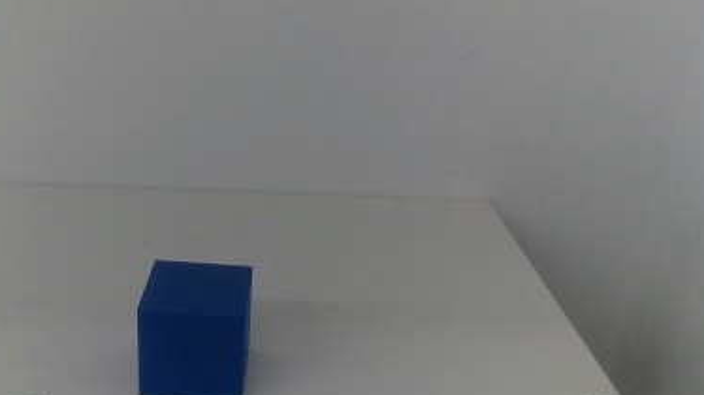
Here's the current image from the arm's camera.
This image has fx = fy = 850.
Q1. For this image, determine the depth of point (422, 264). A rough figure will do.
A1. Point (422, 264) lies at roughly 577 millimetres from the camera.

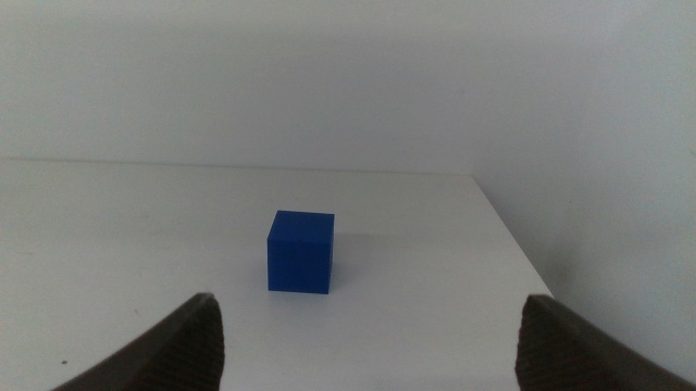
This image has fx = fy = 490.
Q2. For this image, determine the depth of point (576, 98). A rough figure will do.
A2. Point (576, 98) lies at roughly 642 millimetres from the camera.

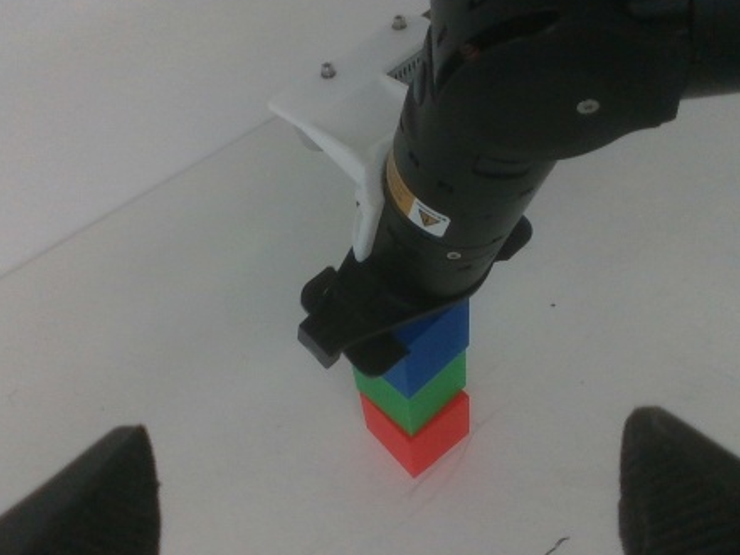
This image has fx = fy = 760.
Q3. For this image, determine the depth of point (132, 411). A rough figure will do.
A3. Point (132, 411) lies at roughly 570 millimetres from the camera.

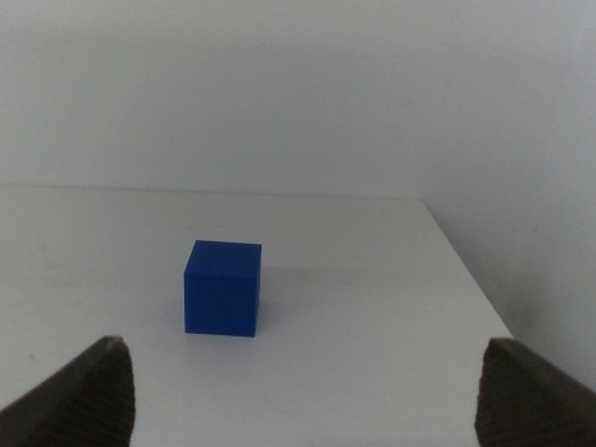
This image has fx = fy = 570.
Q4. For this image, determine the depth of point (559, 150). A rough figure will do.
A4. Point (559, 150) lies at roughly 650 millimetres from the camera.

